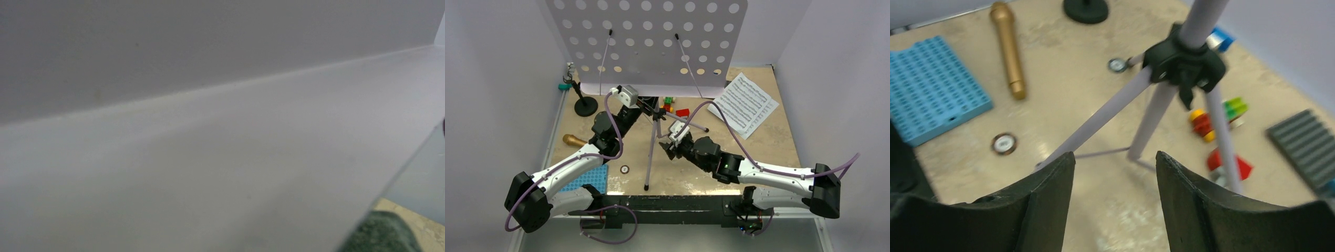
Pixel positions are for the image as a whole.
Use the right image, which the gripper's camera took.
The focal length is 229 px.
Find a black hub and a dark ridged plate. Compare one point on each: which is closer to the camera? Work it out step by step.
Black hub: at (1184, 65), depth ≈ 16.0 cm
Dark ridged plate: at (1304, 147), depth ≈ 42.6 cm
Compare the depths: 16.0 < 42.6
Closer: black hub
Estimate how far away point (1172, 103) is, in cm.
45.7
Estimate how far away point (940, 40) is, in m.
0.425
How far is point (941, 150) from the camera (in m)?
0.346
